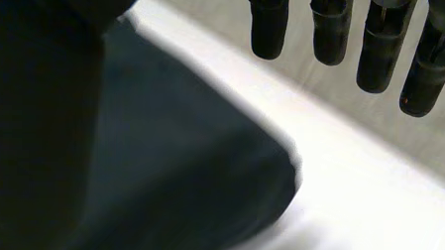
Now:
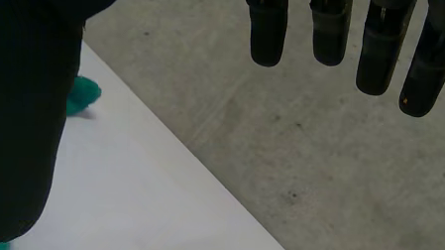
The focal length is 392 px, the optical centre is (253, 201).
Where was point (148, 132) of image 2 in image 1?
[258, 86]
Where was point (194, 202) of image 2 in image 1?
[337, 159]
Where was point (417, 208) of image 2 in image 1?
out of view
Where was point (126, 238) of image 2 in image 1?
[290, 237]
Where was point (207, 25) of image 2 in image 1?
out of view
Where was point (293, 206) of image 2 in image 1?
out of view
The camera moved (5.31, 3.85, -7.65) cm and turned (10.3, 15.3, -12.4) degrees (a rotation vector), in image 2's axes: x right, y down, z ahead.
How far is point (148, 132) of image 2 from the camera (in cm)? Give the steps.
Match in image 1: (258, 86)
Lens distortion: small
Corrected for the turn = (258, 86) rotated by (-10.3, -15.3, 12.4) degrees = (171, 150)
Disparity in x = 171 − 148 = 23 px
Pixels from centre = 171 − 253 = -82 px
Depth = (focal length × move right − pixels from centre × move ahead) ÷ disparity = (392 × 5.31 − (-82) × (-7.65)) ÷ 23 = (2081.52 − 627.3) ÷ 23 = 1454.22 ÷ 23 = 63.2 cm
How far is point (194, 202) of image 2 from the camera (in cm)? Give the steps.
Match in image 1: (337, 159)
Lens distortion: small
Corrected for the turn = (337, 159) rotated by (-10.3, -15.3, 12.4) degrees = (231, 237)
Disparity in x = 231 − 194 = 37 px
Pixels from centre = 231 − 253 = -22 px
Depth = (focal length × move right − pixels from centre × move ahead) ÷ disparity = (392 × 5.31 − (-22) × (-7.65)) ÷ 37 = (2081.52 − 168.3) ÷ 37 = 1913.22 ÷ 37 = 51.7 cm
